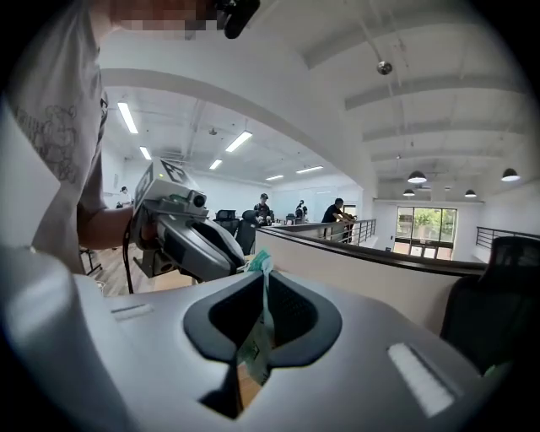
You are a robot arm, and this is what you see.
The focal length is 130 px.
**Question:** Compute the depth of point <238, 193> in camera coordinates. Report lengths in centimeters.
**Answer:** I'd estimate 656.6 cm.

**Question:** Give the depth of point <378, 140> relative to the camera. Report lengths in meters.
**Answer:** Point <378, 140> sits about 2.940 m away.

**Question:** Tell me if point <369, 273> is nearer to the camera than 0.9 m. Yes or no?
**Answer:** yes

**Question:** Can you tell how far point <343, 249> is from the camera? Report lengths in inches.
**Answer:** It's 23.7 in away.

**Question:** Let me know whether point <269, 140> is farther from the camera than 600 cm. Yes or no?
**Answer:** no

